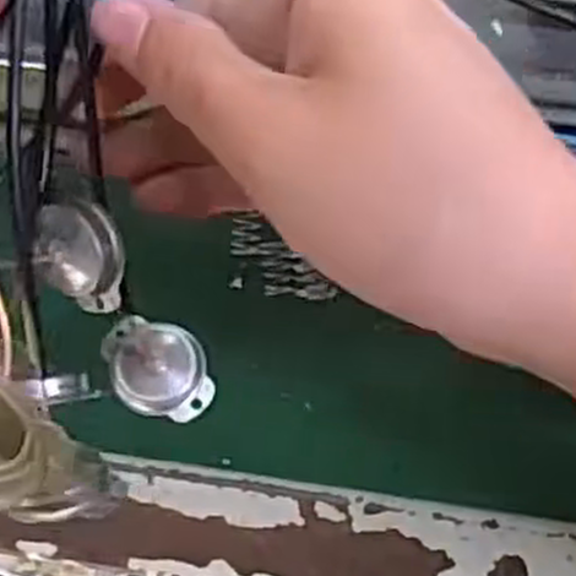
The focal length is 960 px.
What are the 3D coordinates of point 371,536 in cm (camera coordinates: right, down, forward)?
(2.8, 8.3, 31.9)

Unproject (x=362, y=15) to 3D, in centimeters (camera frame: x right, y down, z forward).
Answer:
(1.5, -5.3, 18.8)

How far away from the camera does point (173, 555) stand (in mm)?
336

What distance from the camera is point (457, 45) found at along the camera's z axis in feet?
0.622

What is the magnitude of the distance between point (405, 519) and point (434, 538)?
0.012m

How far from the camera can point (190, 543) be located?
334mm

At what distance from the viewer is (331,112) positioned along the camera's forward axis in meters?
0.183

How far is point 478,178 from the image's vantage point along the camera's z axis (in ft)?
0.576

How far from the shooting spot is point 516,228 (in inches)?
6.93

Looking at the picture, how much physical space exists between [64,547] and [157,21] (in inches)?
8.25

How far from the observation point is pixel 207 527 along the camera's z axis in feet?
1.091

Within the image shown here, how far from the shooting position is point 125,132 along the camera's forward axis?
0.249m

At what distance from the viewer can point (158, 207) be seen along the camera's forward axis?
0.263m

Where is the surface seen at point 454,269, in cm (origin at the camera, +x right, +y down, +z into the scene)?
(3.1, -0.4, 17.9)
